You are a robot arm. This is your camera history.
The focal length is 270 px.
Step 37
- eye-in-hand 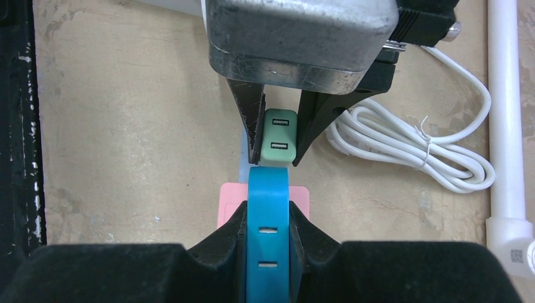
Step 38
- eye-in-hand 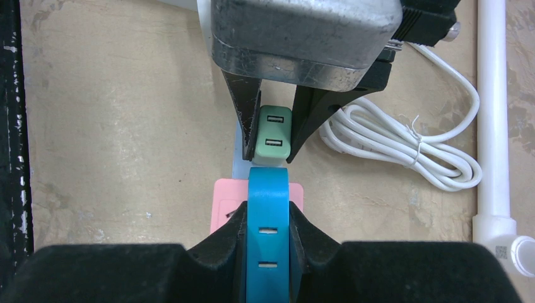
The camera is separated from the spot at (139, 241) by 24.4 cm.
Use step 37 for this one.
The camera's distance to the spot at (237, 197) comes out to 17.8 cm.
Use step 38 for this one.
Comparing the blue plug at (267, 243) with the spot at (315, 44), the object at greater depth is the blue plug at (267, 243).
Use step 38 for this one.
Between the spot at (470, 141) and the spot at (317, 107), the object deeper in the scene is the spot at (470, 141).
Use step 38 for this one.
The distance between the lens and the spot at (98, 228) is 24.2 cm.
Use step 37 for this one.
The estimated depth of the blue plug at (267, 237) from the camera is 10.6 cm.
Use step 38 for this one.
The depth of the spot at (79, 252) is 3.4 cm.
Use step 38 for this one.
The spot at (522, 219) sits 28.9 cm from the camera.
